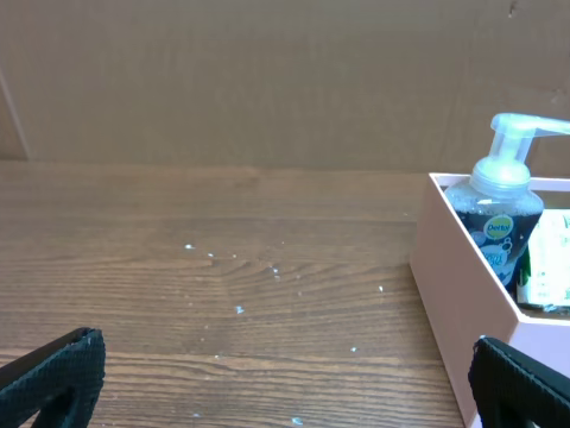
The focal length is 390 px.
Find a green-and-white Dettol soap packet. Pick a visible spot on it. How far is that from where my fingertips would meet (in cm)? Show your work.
Where the fingertips would meet: at (281, 351), depth ≈ 9.5 cm
Green-and-white Dettol soap packet: at (553, 281), depth ≈ 33.3 cm
Ahead = object depth - fingertip depth = 33.3 - 9.5 = 23.8 cm
Right of the fingertips ≈ 23.5 cm
Down from the fingertips ≈ 2.4 cm
Total distance = √(ahead² + right² + down²) = √(23.8² + 23.5² + 2.4²) = 33.5 cm
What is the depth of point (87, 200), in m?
0.512
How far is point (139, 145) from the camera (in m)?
0.606
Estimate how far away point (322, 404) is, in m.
0.265
